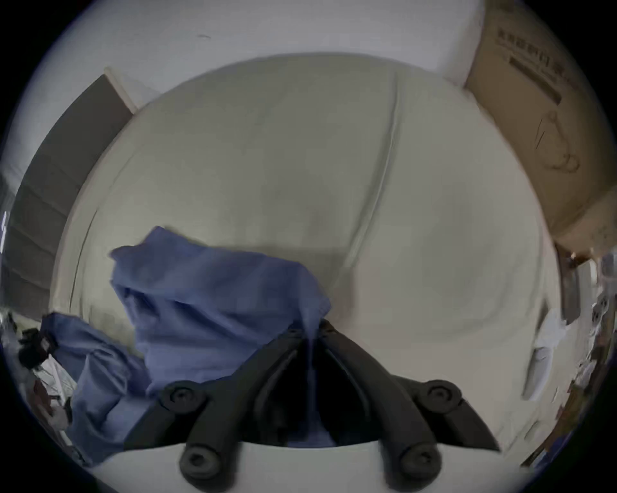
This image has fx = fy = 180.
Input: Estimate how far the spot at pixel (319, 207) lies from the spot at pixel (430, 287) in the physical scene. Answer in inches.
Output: 4.5 inches
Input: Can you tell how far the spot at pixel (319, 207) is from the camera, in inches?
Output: 6.0 inches
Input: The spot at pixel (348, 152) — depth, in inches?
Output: 6.8 inches
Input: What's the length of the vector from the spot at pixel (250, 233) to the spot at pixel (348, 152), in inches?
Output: 5.0 inches
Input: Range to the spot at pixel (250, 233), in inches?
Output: 5.9 inches
